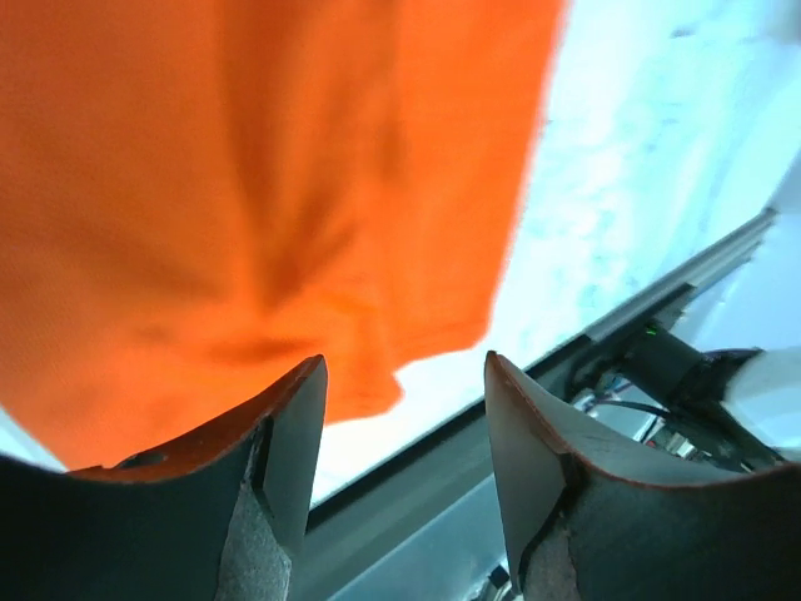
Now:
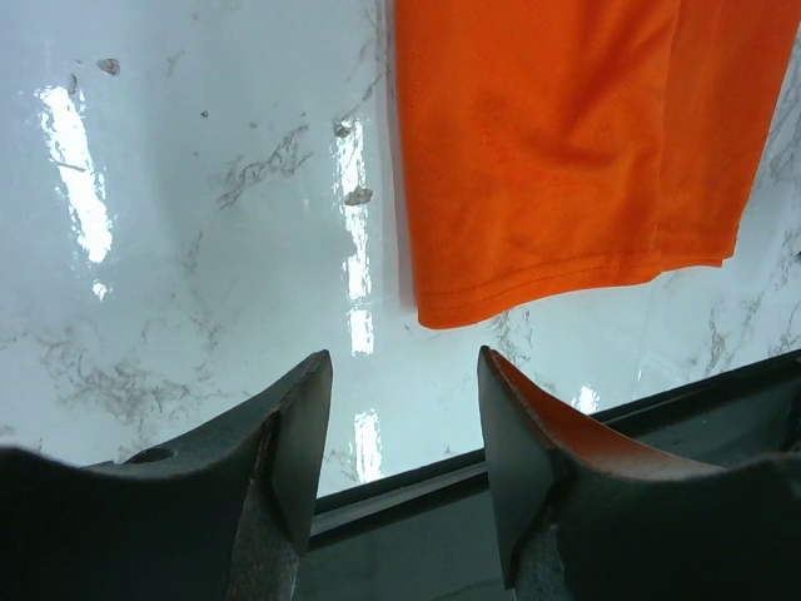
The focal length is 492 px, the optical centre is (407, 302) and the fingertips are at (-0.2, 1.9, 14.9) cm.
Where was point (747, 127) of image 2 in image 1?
[491, 229]
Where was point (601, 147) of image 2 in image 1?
[307, 331]
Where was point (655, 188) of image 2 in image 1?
[381, 345]
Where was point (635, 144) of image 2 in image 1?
[350, 317]
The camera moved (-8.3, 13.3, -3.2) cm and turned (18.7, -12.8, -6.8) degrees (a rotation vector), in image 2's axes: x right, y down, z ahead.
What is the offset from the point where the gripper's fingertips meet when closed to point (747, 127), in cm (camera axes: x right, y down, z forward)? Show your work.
Match in image 1: (491, 229)
Lens distortion: small
With the camera's turn undone = (491, 229) rotated by (-18.7, 12.8, 6.8) degrees = (612, 410)
Shift in y = 410 - 127 = 283 px
Pixels from centre = 410 - 302 = 108 px
Depth = (focal length * move down - pixels from centre * move ahead) / shift = (492 * 13.3 - 108 * (-3.2)) / 283 = (6543.6 - (-345.6)) / 283 = 6889.2 / 283 = 24.3 cm
Right of the camera: about 17.1 cm
Down from the camera: about -8.8 cm
Offset = (right, down, depth) - fingertips = (17.1, -8.8, 24.3) - (-0.2, 1.9, 14.9) = (17.3, -10.7, 9.4) cm
Would closing now pinch that exact spot? no
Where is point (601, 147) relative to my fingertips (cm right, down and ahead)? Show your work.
Match in image 1: (307, 331)
Lens distortion: small
With the camera's turn undone = (307, 331) rotated by (-18.7, 12.8, 6.8) degrees = (403, 493)
Shift in y = 493 - 147 = 346 px
Pixels from centre = 493 - 302 = 191 px
Depth = (focal length * move down - pixels from centre * move ahead) / shift = (492 * 13.3 - 191 * (-3.2)) / 346 = (6543.6 - (-611.2)) / 346 = 7154.8 / 346 = 20.7 cm
Right of the camera: about 8.3 cm
Down from the camera: about -6.6 cm
Offset = (right, down, depth) - fingertips = (8.3, -6.6, 20.7) - (-0.2, 1.9, 14.9) = (8.5, -8.5, 5.8) cm
Would closing now pinch that exact spot? no
